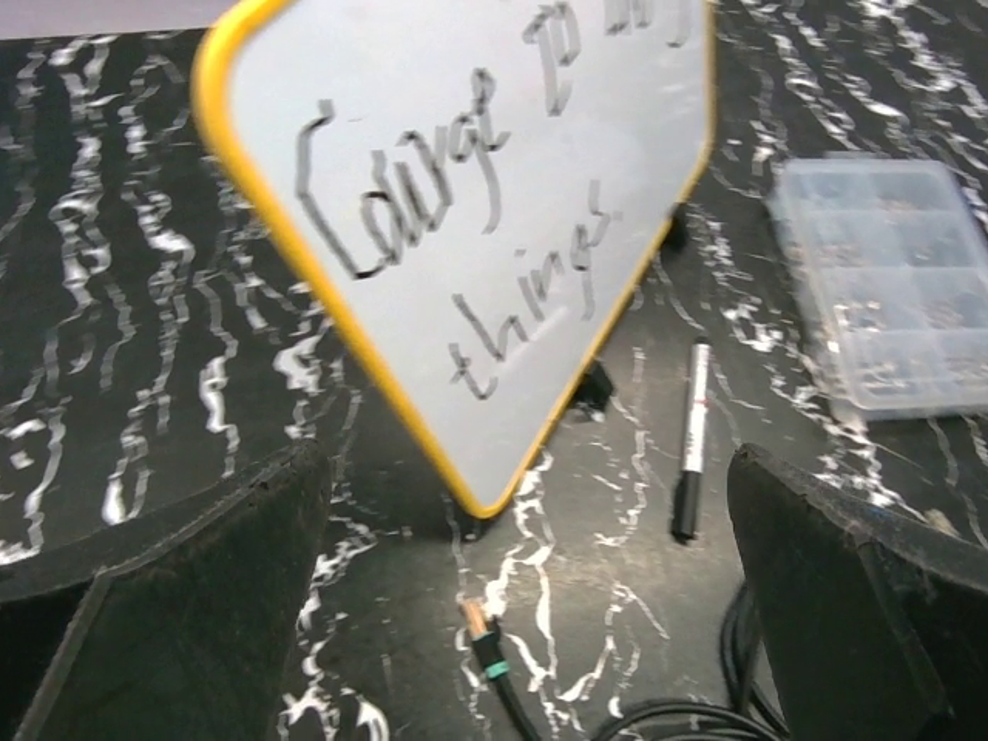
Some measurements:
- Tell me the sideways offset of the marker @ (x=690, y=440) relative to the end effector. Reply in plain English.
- Taken left-right from the claw, the marker @ (x=690, y=440) is located 10.1 centimeters right.
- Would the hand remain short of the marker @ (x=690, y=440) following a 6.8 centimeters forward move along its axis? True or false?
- True.
